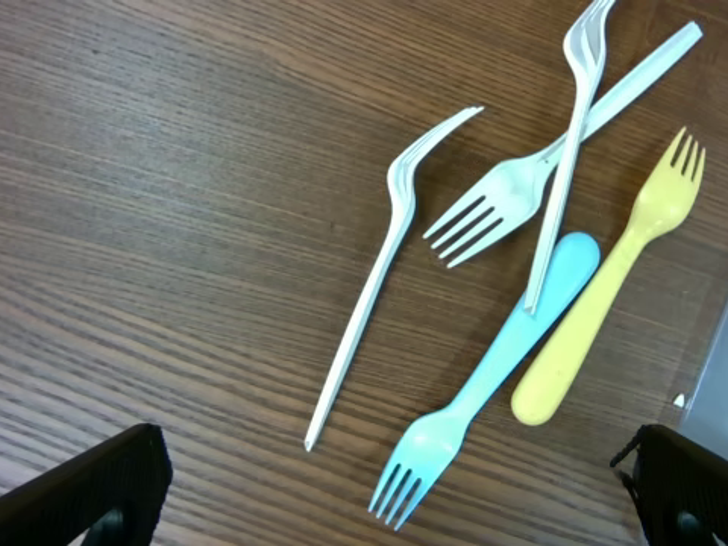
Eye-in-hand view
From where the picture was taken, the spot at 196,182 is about 22.1cm away.
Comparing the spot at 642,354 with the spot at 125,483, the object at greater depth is the spot at 642,354.
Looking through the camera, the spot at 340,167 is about 22.2cm away.
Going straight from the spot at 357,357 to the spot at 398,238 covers 5.7cm.
